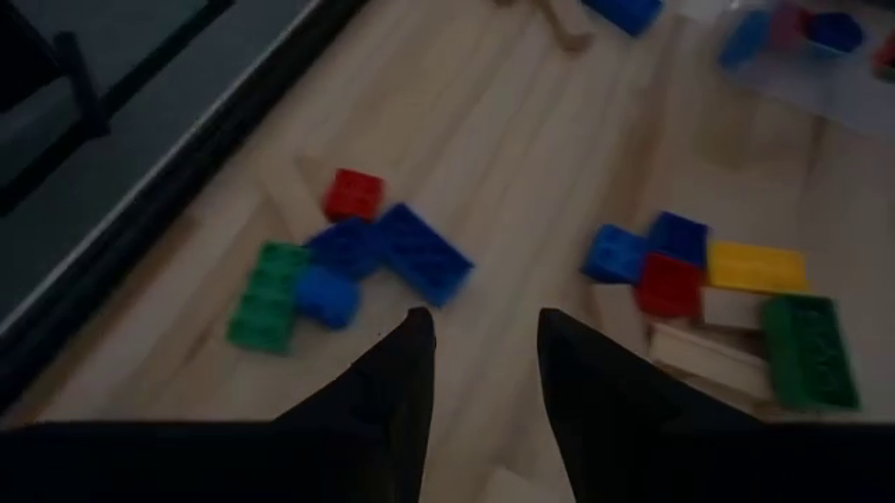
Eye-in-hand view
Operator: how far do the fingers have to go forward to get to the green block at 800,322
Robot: 0.136 metres
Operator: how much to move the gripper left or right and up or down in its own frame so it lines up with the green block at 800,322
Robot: 0.193 metres right, 0.070 metres down
